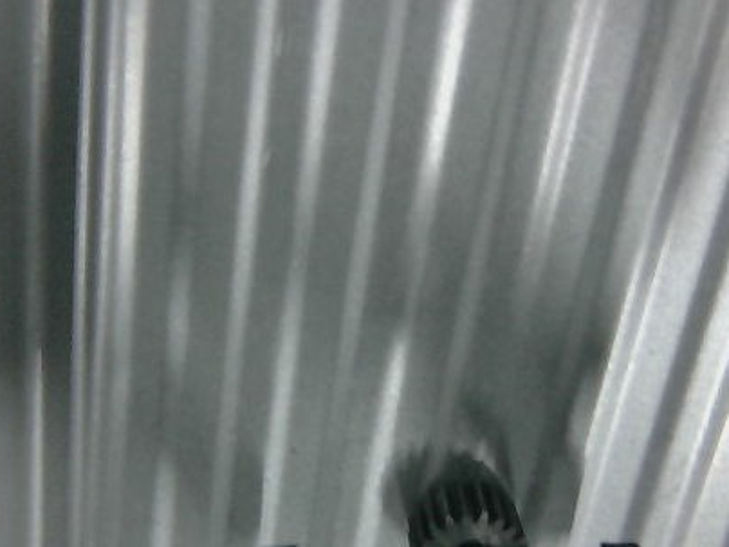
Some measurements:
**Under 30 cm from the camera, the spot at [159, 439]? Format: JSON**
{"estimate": true}

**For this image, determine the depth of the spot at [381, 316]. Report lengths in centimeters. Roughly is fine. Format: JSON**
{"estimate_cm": 15}

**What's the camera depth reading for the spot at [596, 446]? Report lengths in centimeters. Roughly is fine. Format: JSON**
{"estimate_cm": 16}

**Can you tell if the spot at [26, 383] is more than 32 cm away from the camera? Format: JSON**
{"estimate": false}

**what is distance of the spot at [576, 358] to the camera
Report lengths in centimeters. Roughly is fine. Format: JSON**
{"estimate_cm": 15}

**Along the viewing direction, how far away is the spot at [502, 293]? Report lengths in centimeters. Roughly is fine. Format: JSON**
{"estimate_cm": 15}

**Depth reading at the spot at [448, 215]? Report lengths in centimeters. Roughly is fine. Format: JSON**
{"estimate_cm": 14}

